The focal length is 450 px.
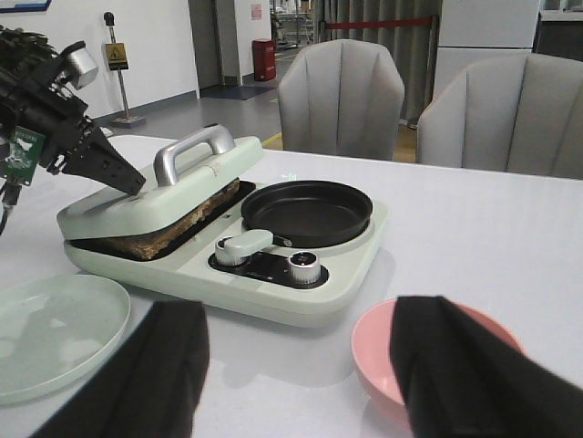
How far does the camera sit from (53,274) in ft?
1.908

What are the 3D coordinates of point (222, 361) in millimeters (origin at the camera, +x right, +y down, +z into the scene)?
(-63, 146, 428)

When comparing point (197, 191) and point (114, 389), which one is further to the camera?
point (197, 191)

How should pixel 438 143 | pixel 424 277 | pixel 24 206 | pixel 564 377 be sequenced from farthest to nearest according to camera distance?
1. pixel 438 143
2. pixel 24 206
3. pixel 424 277
4. pixel 564 377

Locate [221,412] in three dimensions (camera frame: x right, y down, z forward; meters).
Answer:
(-0.056, 0.170, 0.376)

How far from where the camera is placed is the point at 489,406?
6.7 cm

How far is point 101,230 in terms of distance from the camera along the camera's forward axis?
0.489 metres

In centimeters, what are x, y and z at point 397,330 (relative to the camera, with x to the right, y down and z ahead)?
(2.2, 2.5, 9.3)

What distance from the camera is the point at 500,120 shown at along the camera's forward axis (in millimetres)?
1248

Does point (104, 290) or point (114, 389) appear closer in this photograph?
point (114, 389)

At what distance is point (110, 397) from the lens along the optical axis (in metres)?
0.070

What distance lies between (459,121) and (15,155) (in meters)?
1.130

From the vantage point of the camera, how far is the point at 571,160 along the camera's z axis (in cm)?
112.8

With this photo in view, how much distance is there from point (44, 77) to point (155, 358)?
0.429m

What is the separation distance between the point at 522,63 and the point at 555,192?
2.019ft

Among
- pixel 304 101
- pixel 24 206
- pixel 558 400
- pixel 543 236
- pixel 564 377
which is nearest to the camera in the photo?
pixel 558 400

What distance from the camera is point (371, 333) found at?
0.387 m

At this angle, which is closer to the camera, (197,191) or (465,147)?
(197,191)

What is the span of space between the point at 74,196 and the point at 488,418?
86.6 centimetres

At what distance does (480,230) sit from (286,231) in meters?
0.300

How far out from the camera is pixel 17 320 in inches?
19.24

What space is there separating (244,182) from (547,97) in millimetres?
928

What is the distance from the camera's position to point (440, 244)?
616 mm
